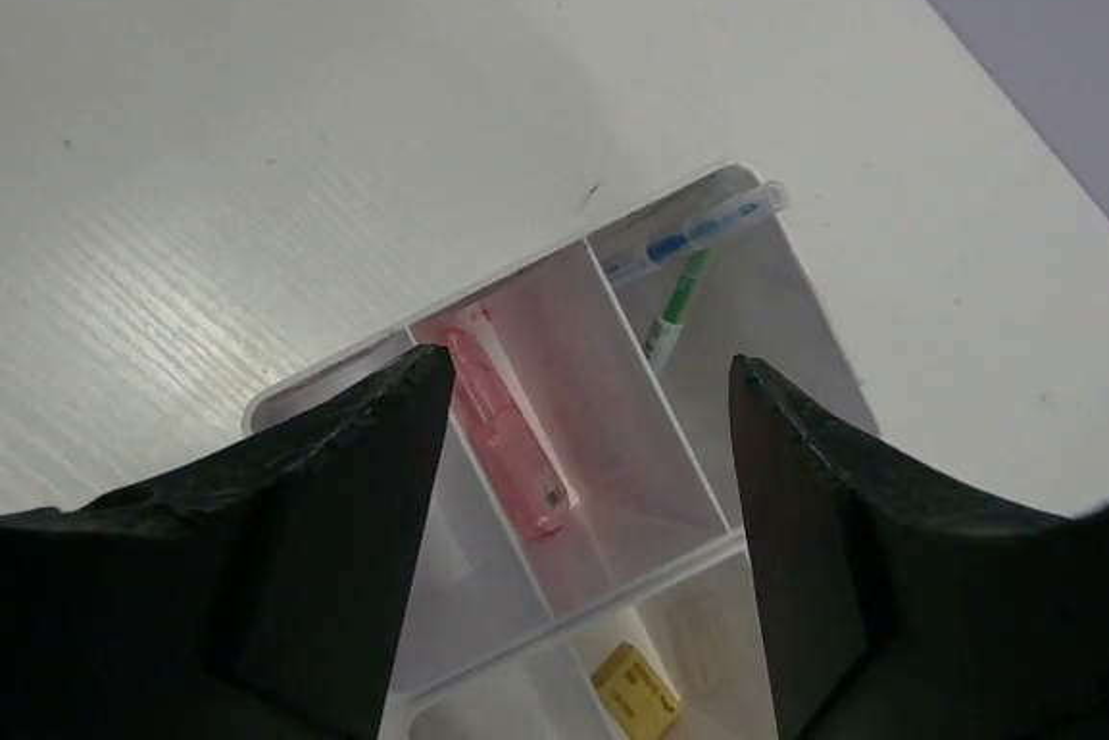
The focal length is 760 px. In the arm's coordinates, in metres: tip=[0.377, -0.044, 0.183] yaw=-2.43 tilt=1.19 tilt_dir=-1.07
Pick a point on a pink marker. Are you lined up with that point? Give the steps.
Pink marker: pixel (531, 491)
Going straight down, the gripper lands at: (405, 421)
Gap right in the picture ~ 0.048 m
Gap up in the picture ~ -0.026 m
Picture right, in the arm's axes = (cos(yaw), sin(yaw)) = (cos(-2.43), sin(-2.43)) = (-0.757, -0.653)
Picture up, in the arm's axes = (-sin(yaw), cos(yaw)) = (0.653, -0.757)
Move = gap right * picture right + gap up * picture up = 0.048 * (-0.757, -0.653) + (-0.026) * (0.653, -0.757) = (-0.053, -0.012) m
Goal = tip + move = (0.377, -0.044) + (-0.053, -0.012) = (0.324, -0.056) m
Distance to move = sqrt((-0.053)**2 + (-0.012)**2) = 0.054 m
Lined up (within 0.02 m)? 0.054 >= 0.02, so no
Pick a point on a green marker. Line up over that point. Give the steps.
Green marker: pixel (664, 335)
Going straight down, the gripper lands at: (405, 421)
Gap right in the picture ~ 0.061 m
Gap up in the picture ~ 0.025 m
Picture right, in the arm's axes = (cos(yaw), sin(yaw)) = (cos(-2.43), sin(-2.43)) = (-0.757, -0.653)
Picture up, in the arm's axes = (-sin(yaw), cos(yaw)) = (0.653, -0.757)
Move = gap right * picture right + gap up * picture up = 0.061 * (-0.757, -0.653) + 0.025 * (0.653, -0.757) = (-0.030, -0.059) m
Goal = tip + move = (0.377, -0.044) + (-0.030, -0.059) = (0.347, -0.103) m
Distance to move = sqrt((-0.030)**2 + (-0.059)**2) = 0.066 m
Lined up before moving (within 0.02 m)? 0.066 >= 0.02, so no
